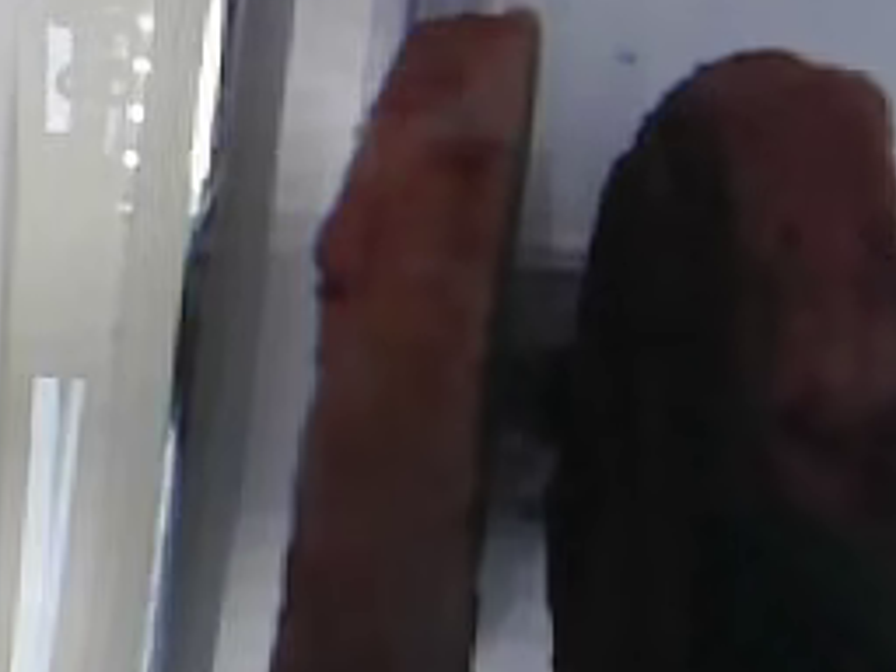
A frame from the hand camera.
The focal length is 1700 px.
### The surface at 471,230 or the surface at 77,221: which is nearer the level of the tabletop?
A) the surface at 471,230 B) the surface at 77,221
B) the surface at 77,221

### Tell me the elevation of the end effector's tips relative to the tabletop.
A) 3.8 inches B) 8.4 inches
A) 3.8 inches

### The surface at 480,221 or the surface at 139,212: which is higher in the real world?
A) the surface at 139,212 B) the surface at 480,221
B) the surface at 480,221

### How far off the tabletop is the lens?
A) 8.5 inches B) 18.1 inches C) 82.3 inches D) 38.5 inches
A) 8.5 inches

